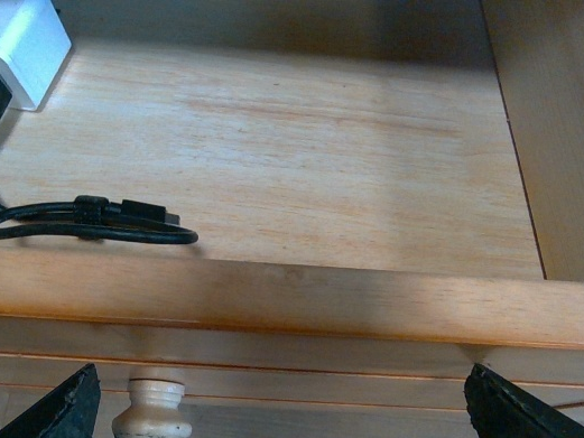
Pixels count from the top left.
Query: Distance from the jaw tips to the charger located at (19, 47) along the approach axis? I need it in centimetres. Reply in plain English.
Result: The remaining forward travel before the fingers are even with the charger located at (19, 47) is 15.2 cm.
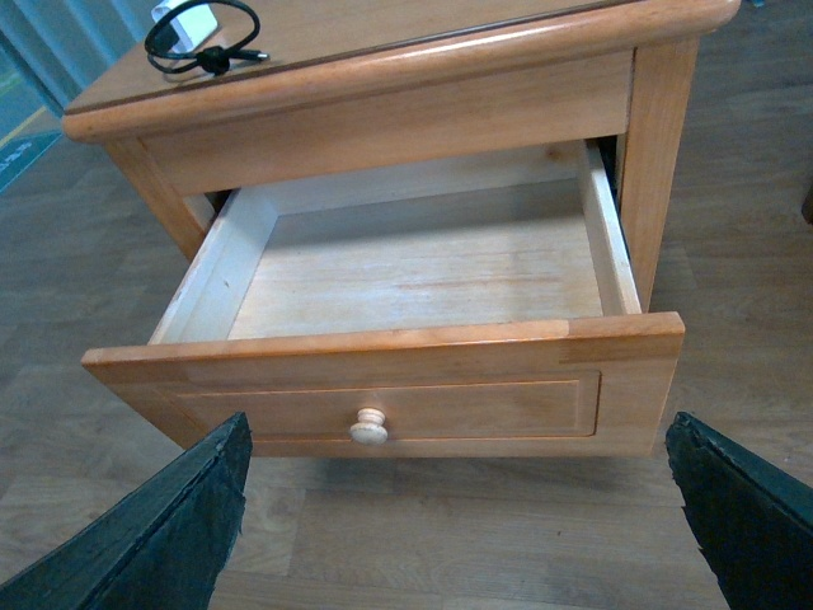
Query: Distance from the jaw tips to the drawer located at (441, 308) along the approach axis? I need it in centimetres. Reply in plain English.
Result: The remaining forward travel before the fingers are even with the drawer located at (441, 308) is 30.2 cm.
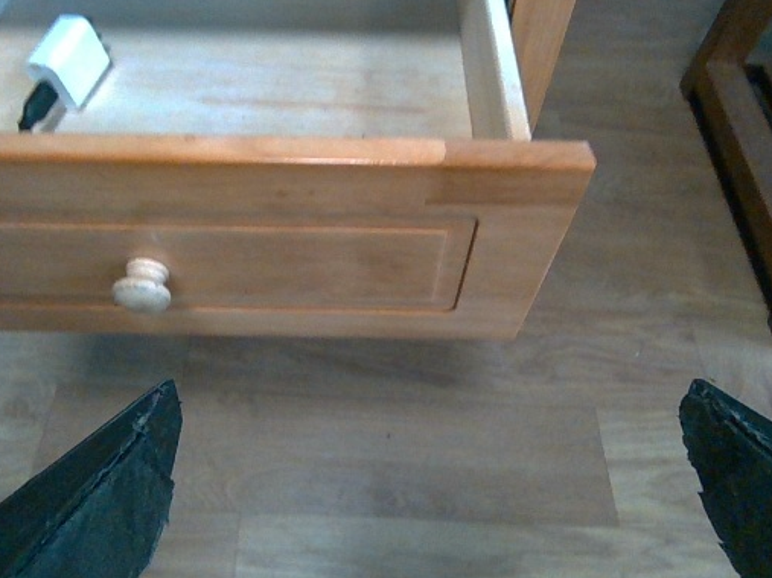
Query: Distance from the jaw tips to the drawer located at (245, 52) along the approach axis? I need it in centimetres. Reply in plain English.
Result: The remaining forward travel before the fingers are even with the drawer located at (245, 52) is 35.3 cm.
